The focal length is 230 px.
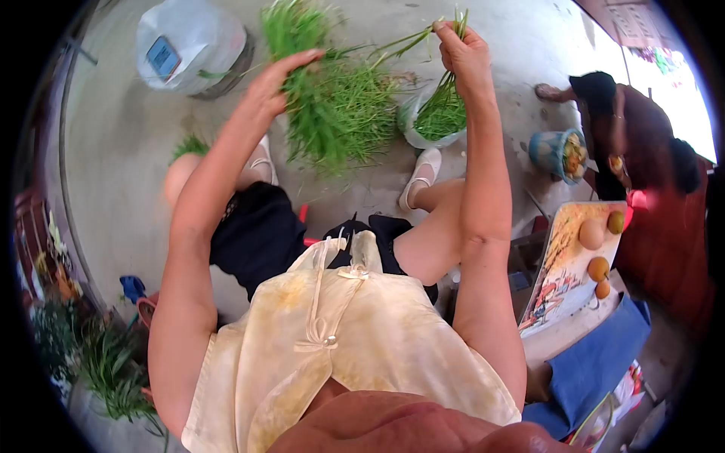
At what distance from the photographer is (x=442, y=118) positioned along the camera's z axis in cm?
70.5

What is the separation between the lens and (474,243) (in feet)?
1.096

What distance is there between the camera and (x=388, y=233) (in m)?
0.551

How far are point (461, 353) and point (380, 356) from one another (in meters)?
0.082

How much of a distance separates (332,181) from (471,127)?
59.0 cm

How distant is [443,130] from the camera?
73.0cm

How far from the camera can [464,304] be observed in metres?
0.268

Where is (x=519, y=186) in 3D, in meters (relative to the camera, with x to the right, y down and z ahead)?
(0.701, -0.164, 0.891)

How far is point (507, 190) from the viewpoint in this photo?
29.5 cm

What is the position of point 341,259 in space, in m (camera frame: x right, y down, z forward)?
(-0.049, 0.074, 0.457)

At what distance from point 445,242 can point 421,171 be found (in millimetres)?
413

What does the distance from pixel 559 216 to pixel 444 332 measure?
1.226ft

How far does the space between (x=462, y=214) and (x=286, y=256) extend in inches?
14.43

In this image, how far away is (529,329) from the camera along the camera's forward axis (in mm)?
476

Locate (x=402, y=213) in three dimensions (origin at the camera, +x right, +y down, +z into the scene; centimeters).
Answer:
(13.9, -3.4, 88.7)

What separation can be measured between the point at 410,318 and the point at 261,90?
0.343 meters

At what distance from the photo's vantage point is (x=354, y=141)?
74.8cm

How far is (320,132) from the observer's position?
0.313 meters
